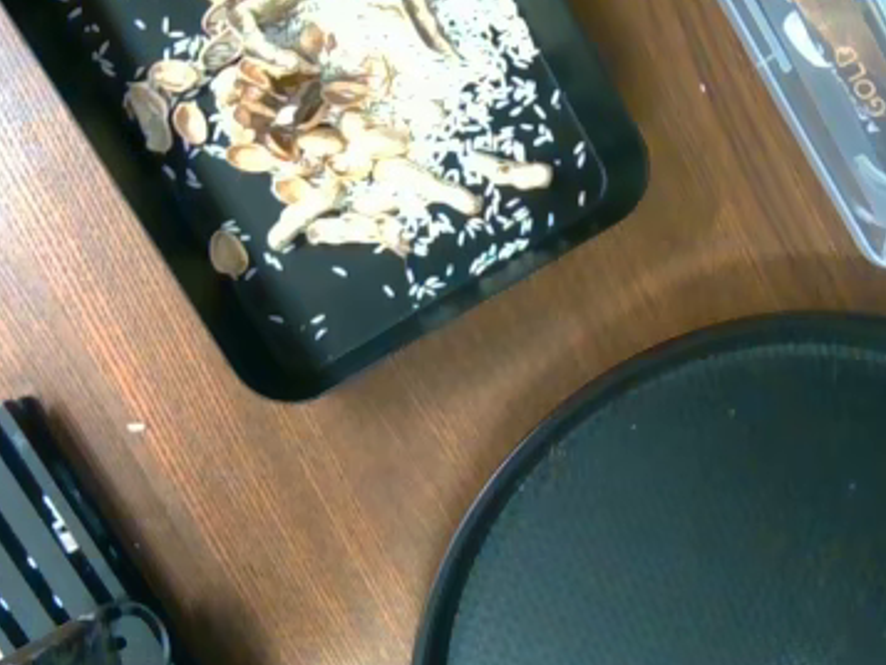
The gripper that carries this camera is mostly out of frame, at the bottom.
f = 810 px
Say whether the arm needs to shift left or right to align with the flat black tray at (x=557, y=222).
Right
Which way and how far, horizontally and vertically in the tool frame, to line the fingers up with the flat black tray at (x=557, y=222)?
Right: 1.6 cm, down: 2.6 cm
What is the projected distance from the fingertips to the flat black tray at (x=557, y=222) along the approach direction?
Around 28.1 cm
